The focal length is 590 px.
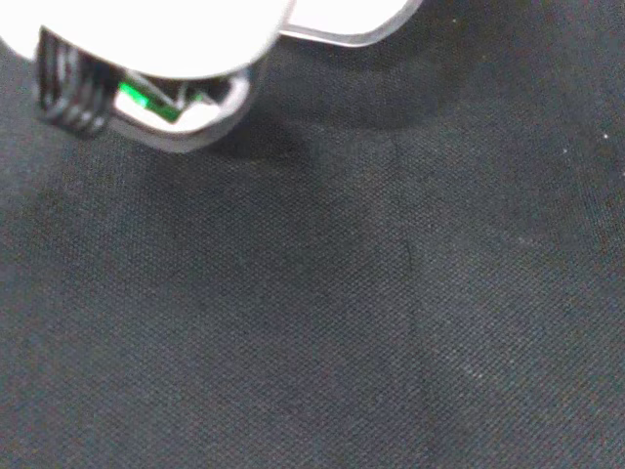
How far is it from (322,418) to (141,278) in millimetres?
43

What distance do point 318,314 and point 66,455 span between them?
50 millimetres

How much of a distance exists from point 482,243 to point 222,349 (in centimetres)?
5.7

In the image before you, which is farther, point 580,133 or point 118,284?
point 580,133

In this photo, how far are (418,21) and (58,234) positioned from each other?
0.319 ft

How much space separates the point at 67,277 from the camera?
0.374ft

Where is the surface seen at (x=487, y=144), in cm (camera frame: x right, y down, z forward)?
(3.9, -2.0, 13.4)

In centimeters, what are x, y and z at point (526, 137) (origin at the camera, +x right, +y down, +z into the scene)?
(4.8, -2.2, 13.6)

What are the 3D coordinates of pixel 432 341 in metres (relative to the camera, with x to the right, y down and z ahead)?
(0.022, 0.020, 0.114)

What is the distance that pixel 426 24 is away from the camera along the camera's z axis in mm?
148

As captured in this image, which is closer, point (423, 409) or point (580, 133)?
point (423, 409)

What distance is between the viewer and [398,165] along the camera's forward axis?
0.13m

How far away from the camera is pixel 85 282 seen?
11.4cm

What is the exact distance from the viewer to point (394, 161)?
0.13 metres

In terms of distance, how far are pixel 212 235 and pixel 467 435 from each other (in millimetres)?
61

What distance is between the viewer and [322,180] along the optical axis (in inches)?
5.00

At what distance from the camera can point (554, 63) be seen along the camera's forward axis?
14.5cm

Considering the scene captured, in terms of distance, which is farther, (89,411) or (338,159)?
(338,159)

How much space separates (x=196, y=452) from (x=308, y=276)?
3.8 centimetres

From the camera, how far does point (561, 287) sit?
12.1 cm

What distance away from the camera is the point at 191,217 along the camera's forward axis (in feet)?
0.40
